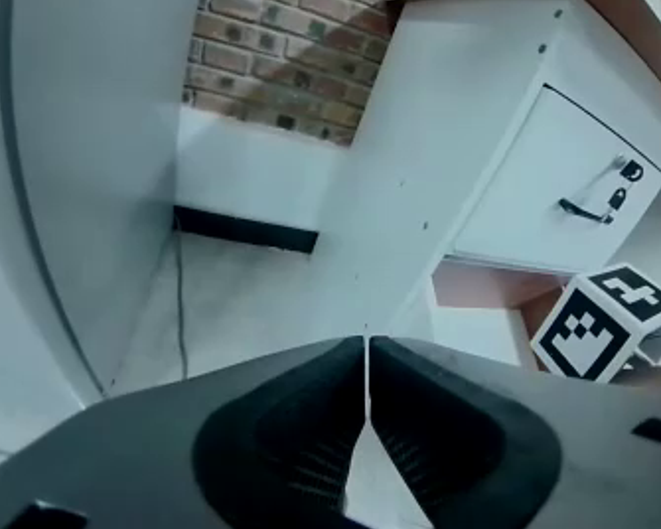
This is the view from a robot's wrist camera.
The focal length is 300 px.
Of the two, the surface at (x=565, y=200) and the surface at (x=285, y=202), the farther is the surface at (x=285, y=202).
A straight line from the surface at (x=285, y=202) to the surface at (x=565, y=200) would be 0.713m long.
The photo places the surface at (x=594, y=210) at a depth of 0.291m.
